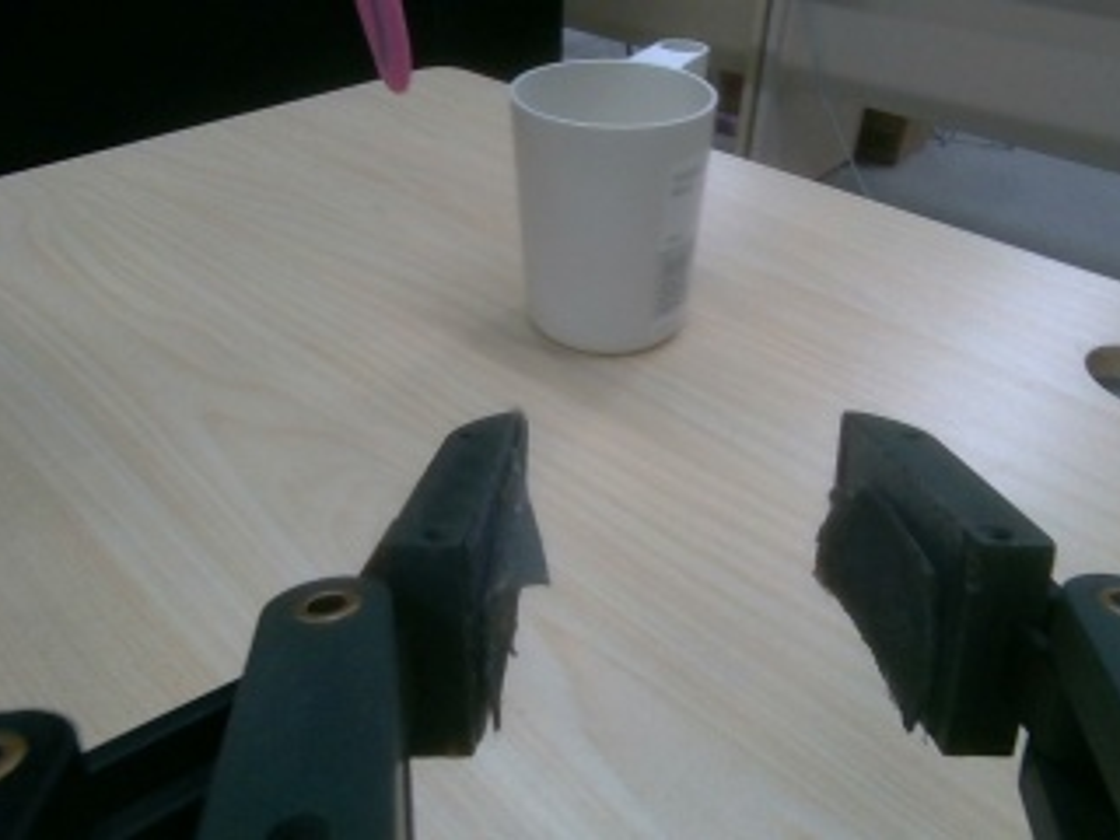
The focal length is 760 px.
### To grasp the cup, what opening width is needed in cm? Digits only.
6.8

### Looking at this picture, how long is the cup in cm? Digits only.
11.5

